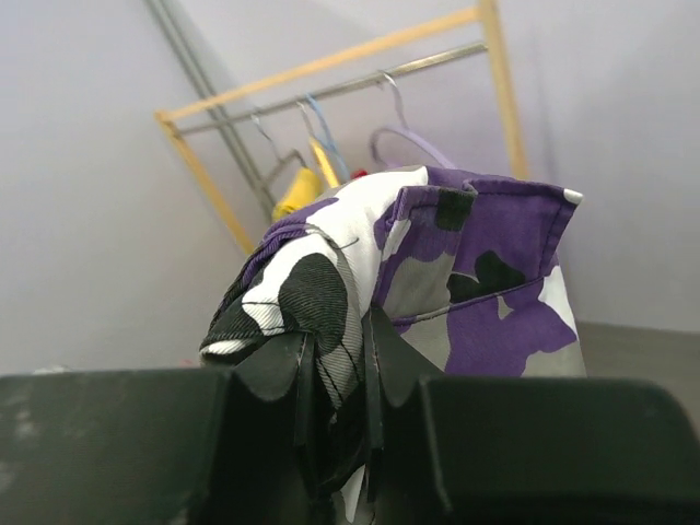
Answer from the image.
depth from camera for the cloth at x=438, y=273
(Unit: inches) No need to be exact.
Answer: That's 6 inches.
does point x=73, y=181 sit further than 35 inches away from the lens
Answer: No
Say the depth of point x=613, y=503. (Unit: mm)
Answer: Its depth is about 29 millimetres.
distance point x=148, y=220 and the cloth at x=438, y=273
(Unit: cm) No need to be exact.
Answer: The distance is about 74 centimetres.
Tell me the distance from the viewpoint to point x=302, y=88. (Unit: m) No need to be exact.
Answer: 0.73 metres, roughly.
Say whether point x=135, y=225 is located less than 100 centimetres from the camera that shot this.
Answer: Yes
